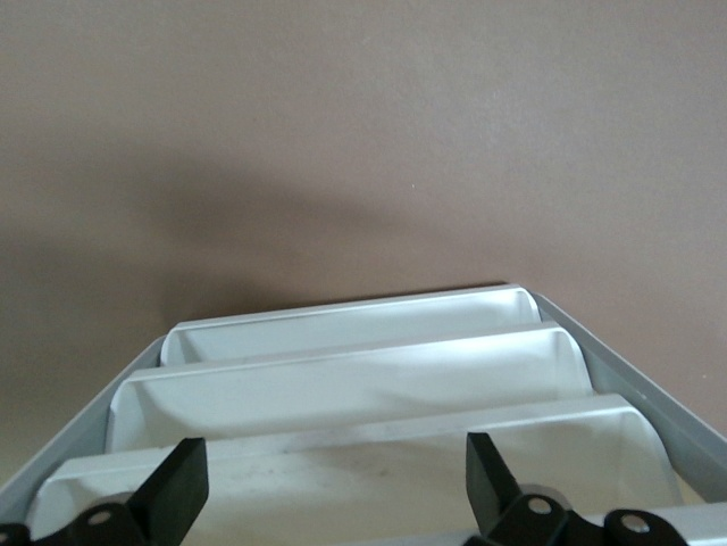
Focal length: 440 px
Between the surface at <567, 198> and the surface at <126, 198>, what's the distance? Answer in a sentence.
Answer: My estimate is 30.4 cm.
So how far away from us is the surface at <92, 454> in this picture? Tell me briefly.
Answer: Close to 21.3 cm.
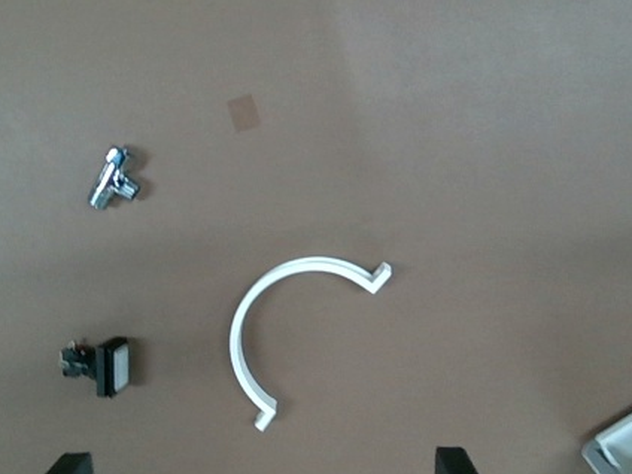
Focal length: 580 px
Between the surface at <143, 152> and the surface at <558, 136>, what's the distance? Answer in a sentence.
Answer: My estimate is 37.5 cm.
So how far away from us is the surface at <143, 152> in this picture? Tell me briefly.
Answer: Close to 52.7 cm.
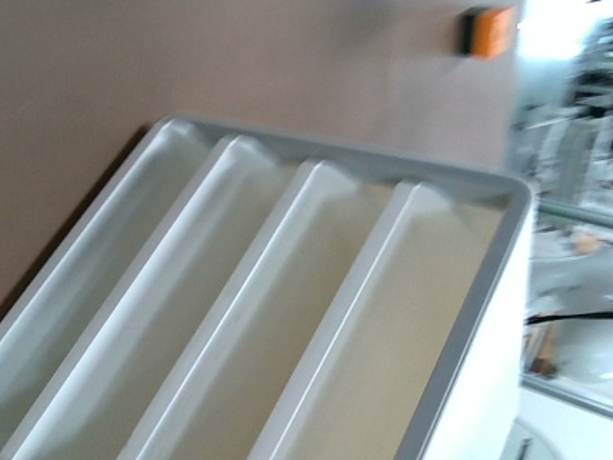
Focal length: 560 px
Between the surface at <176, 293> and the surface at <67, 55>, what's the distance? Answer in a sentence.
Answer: My estimate is 17.0 cm.
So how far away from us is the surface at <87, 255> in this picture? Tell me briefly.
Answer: Close to 38.5 cm.
